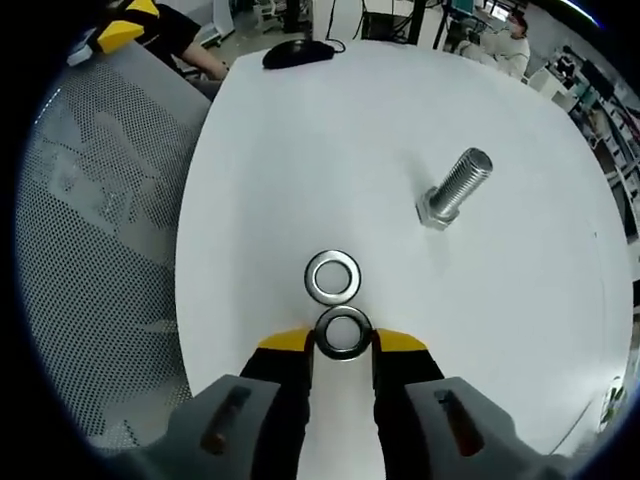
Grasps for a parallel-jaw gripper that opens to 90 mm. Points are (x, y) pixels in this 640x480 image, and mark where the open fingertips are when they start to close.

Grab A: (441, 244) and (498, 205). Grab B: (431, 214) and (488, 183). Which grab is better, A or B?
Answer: B

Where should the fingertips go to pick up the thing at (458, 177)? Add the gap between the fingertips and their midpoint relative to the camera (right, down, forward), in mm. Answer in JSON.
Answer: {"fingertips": [[433, 152], [487, 222]], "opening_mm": 60, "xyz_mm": [82, -34, 116]}

